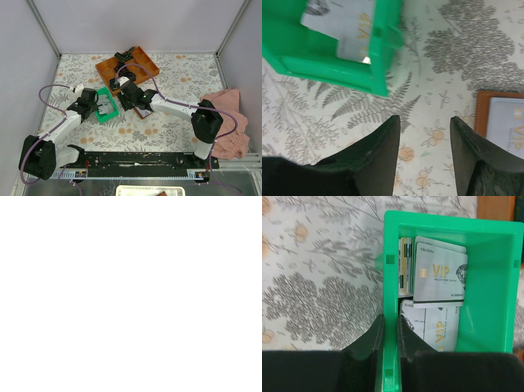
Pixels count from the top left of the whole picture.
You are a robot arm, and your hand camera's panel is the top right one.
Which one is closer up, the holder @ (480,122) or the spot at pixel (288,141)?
The holder @ (480,122)

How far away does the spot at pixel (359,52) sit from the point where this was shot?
~23.2 cm

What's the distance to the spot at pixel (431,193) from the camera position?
~26.2 cm

